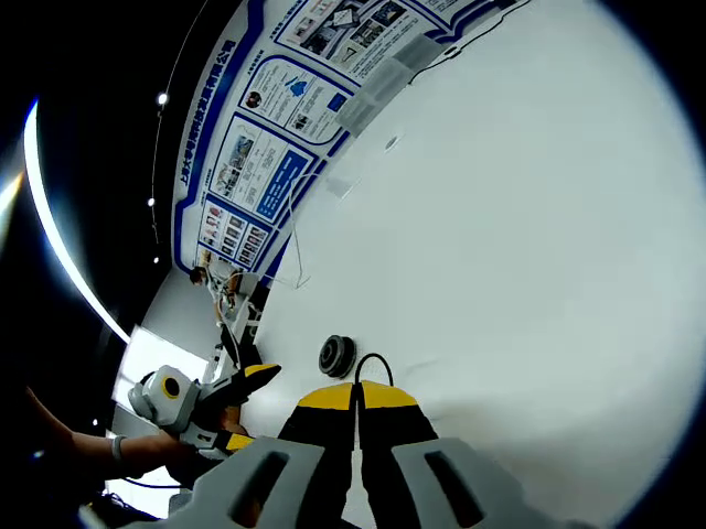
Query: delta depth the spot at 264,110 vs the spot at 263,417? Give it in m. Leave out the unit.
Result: 1.356
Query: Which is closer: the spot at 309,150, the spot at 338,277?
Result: spot at 338,277
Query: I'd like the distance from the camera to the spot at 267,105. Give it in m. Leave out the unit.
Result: 1.656
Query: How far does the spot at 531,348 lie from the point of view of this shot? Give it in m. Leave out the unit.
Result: 0.088
